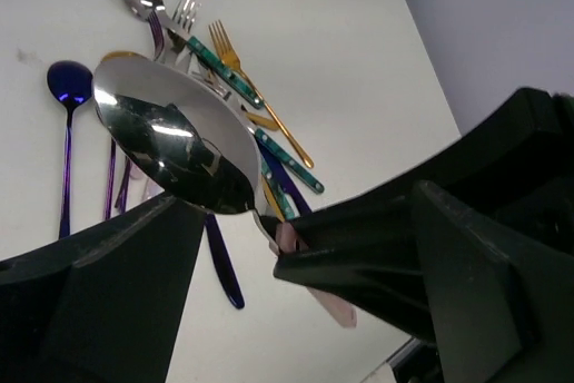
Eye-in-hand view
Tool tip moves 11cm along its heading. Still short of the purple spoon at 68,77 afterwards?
Yes.

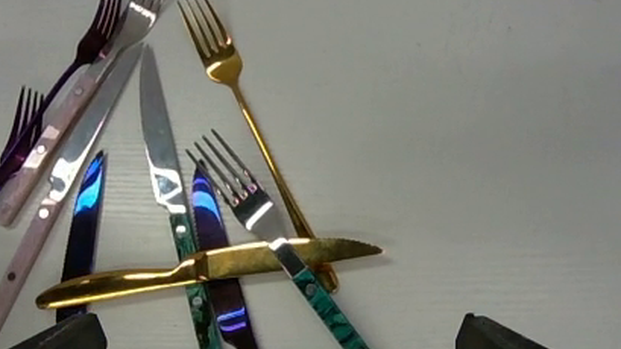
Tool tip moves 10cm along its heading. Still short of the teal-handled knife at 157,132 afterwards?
Yes.

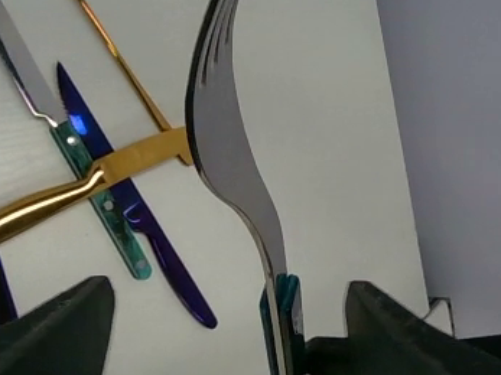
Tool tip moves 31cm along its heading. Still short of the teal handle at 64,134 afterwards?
No.

